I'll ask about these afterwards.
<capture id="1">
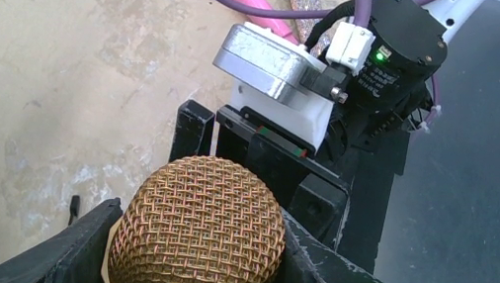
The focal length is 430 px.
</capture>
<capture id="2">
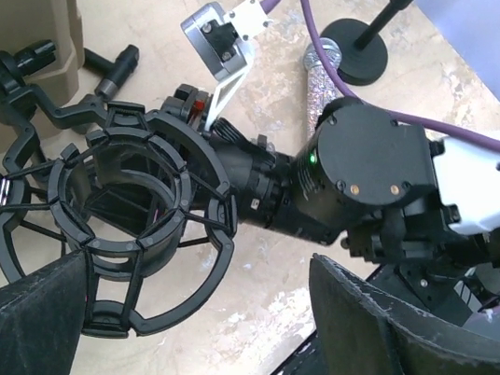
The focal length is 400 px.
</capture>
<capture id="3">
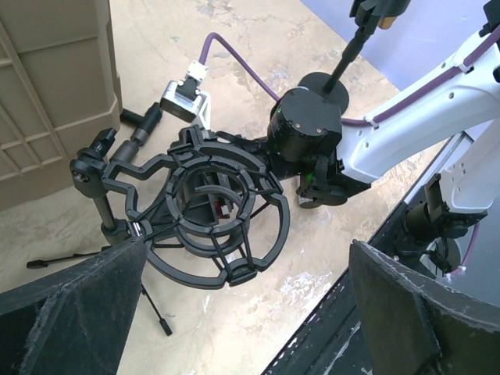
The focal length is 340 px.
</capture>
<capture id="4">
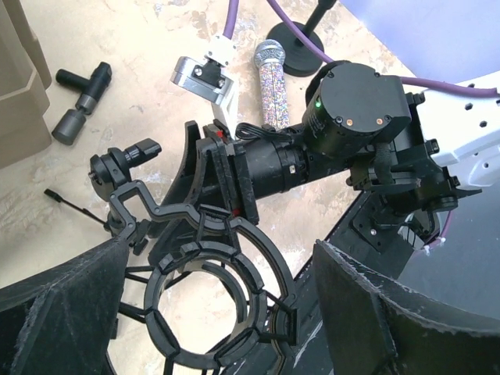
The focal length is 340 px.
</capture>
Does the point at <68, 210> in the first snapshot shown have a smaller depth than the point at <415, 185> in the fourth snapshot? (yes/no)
No.

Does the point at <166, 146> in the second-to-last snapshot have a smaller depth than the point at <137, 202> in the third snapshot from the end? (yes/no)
No.

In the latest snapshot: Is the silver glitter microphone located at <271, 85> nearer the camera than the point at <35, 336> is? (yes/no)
No.

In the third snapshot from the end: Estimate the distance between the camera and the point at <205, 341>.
Around 43.5 centimetres.

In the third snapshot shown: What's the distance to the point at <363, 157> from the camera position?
Around 35.4 centimetres.

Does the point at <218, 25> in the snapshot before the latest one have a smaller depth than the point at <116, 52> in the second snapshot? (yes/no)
No.

